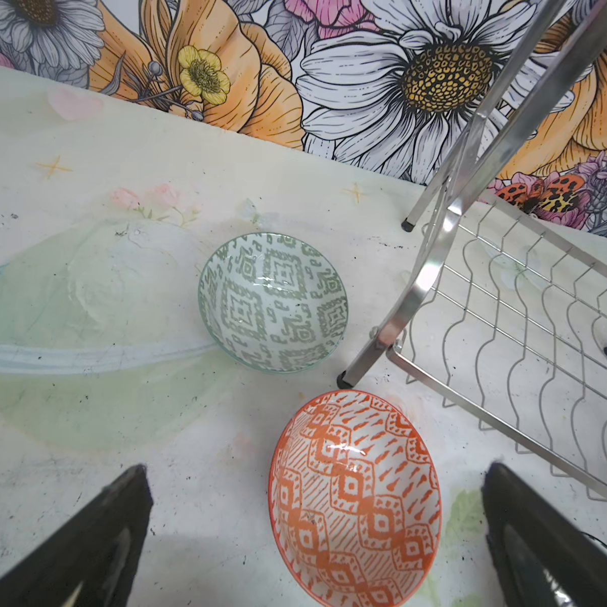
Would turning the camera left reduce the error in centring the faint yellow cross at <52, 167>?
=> Yes.
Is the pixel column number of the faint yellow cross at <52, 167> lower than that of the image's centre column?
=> Yes.
